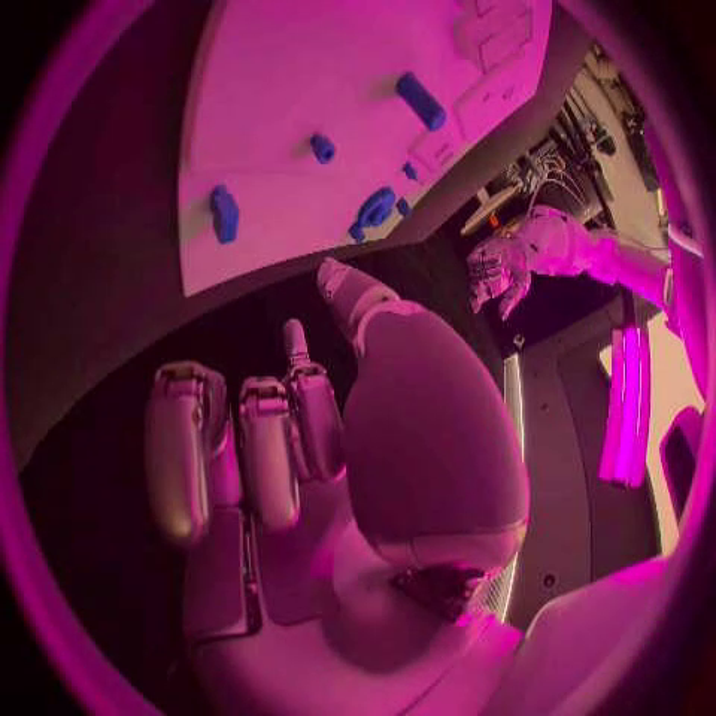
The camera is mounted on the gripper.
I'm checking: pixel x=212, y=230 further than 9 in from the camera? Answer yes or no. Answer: No
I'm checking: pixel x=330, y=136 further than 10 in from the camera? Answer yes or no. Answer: No
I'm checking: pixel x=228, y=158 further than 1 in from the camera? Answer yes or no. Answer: Yes
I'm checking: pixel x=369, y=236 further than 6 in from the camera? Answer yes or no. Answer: Yes
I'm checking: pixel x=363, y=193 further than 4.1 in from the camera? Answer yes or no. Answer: Yes
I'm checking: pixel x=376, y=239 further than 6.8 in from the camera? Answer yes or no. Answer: Yes
